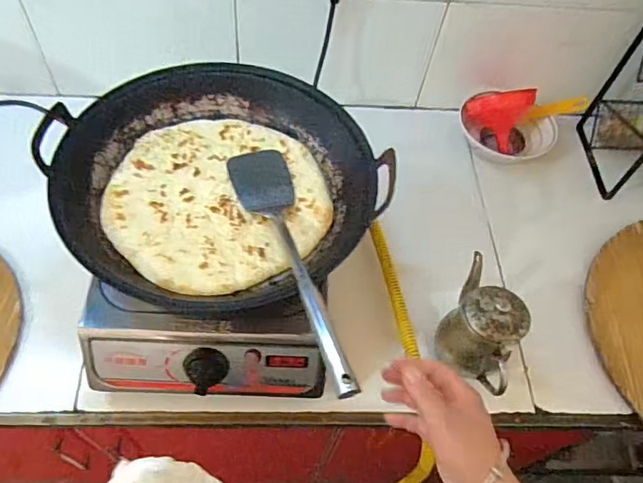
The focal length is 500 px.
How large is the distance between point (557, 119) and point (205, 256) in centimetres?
69.6

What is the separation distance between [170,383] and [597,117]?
88.2 centimetres

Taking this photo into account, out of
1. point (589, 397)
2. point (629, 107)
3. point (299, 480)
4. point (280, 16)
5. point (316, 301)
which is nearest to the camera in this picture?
point (316, 301)

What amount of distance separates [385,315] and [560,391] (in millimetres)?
256

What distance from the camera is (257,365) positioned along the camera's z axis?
583mm

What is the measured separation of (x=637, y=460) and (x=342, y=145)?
0.57m

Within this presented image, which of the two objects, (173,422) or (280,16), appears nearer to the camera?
(173,422)

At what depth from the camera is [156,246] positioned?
573 millimetres

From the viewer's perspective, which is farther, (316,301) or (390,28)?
(390,28)

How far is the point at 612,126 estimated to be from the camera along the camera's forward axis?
938mm

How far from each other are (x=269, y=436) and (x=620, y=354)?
861mm

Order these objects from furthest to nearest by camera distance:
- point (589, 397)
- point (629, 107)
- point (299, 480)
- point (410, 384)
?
point (299, 480) → point (629, 107) → point (589, 397) → point (410, 384)

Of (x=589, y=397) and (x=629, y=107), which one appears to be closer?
(x=589, y=397)

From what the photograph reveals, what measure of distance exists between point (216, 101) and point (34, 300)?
38.4 cm

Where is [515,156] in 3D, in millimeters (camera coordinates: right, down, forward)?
(343, -147, 940)

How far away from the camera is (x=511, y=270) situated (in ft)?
2.63

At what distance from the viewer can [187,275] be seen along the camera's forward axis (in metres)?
0.55

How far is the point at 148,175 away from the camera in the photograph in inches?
24.90

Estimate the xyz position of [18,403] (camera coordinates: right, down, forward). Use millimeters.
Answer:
(-398, 212, 615)

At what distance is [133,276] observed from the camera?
0.55 meters

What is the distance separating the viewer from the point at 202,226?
59.4 cm

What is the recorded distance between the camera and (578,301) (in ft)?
2.51

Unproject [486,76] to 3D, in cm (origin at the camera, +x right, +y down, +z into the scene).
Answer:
(28.3, -28.1, 92.9)
